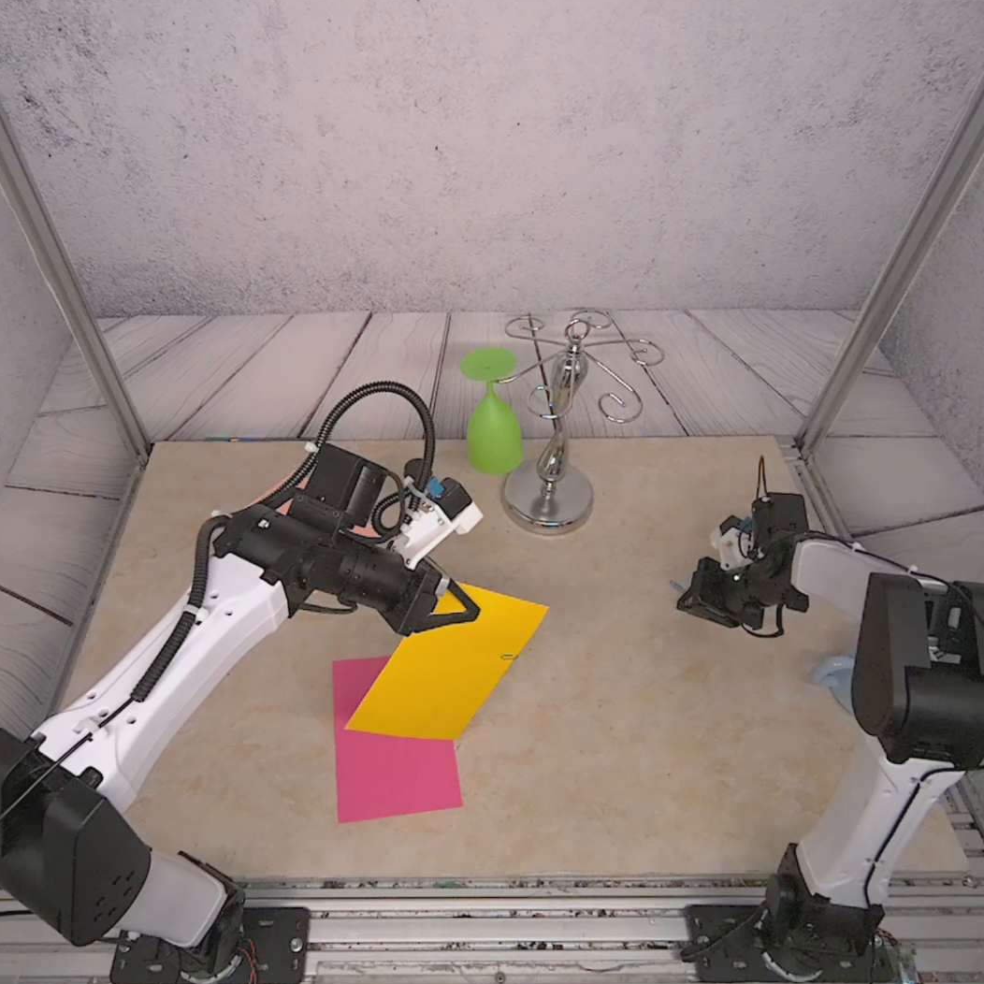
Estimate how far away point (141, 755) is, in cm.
44.3
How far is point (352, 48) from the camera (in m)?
0.815
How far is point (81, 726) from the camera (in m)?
0.434
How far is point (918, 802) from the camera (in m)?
0.562
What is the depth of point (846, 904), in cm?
63.1
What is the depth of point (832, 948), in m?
0.681
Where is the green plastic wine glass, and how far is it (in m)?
(494, 447), 1.016 m
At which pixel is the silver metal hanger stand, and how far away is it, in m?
(587, 340), 0.925 m
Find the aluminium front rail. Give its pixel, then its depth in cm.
(496, 947), 75.8 cm
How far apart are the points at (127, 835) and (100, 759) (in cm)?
5.3
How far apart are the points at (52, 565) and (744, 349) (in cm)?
110.9
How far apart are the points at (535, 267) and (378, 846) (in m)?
0.797
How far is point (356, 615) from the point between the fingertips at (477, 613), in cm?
12.8
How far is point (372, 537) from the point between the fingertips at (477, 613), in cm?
14.2
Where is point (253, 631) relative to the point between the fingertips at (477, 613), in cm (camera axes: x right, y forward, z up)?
-17.5, -20.2, 2.0
